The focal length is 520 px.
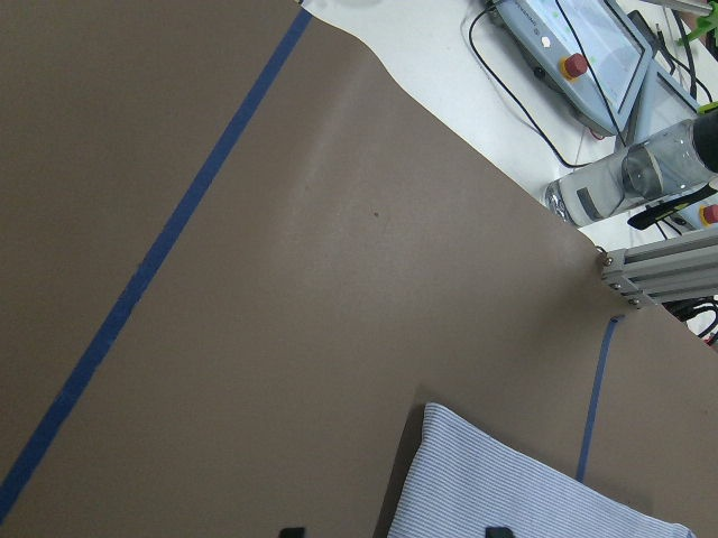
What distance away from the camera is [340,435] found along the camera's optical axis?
352 mm

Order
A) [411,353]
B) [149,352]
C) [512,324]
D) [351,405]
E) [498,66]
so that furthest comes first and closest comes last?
1. [498,66]
2. [512,324]
3. [411,353]
4. [351,405]
5. [149,352]

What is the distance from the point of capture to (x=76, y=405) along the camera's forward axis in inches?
10.89

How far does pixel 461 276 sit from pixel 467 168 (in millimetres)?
99

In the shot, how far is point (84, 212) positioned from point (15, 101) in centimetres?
7.1

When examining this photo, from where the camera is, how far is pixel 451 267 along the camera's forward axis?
43.0 cm

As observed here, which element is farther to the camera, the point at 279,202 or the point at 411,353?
the point at 411,353

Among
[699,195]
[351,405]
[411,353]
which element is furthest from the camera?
[699,195]

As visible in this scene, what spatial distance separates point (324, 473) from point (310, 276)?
13.1 cm

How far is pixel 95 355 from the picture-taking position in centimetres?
28.6

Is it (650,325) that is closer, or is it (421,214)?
(421,214)

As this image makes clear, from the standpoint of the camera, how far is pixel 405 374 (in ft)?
1.271

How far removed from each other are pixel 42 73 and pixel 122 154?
6.1 centimetres

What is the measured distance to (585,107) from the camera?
70.4 cm

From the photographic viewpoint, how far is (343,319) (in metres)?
0.369

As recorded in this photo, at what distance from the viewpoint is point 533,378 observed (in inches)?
17.90

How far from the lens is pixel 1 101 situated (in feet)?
0.938

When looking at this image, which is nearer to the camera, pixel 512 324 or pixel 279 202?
pixel 279 202

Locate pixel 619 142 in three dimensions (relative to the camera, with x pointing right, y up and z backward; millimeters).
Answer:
(385, 191, -771)

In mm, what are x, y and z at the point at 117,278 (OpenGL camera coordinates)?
(-139, -4, -299)

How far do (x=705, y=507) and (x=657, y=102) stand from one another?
58.1cm

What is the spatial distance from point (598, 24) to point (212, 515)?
814 mm

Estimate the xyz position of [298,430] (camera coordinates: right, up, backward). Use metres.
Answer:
(-0.039, -0.103, -0.337)
